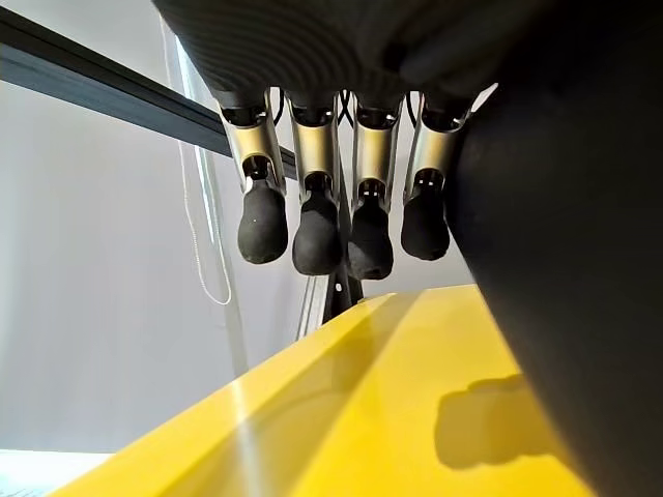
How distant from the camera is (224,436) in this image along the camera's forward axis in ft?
0.443

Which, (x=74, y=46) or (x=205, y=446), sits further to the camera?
(x=74, y=46)

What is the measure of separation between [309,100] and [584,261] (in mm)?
77

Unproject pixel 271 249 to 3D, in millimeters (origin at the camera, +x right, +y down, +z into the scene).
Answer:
(-22, -6, 108)

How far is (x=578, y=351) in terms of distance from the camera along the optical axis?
0.209 ft

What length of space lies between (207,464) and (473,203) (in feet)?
0.413

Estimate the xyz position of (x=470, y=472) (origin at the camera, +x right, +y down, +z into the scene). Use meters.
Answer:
(0.039, 0.060, 0.095)

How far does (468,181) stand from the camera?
0.298 ft

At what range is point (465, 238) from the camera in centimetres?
9.7

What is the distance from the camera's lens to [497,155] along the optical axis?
7.5cm

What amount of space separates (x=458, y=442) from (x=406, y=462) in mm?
20

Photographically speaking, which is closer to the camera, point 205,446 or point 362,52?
point 362,52

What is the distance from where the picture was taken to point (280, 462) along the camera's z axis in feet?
0.370

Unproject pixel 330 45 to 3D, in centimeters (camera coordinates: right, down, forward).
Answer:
(-0.2, -4.4, 6.5)

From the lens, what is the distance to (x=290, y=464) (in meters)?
0.111

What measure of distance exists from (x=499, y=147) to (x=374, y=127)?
4.4 cm

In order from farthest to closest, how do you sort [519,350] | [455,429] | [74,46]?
[74,46], [455,429], [519,350]

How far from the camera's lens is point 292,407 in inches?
5.90

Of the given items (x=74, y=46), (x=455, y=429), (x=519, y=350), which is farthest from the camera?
(x=74, y=46)

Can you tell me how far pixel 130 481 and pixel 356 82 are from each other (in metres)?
0.145

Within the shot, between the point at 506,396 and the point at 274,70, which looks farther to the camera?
the point at 506,396

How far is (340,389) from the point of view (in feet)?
0.531

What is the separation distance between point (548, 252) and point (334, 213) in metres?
0.076
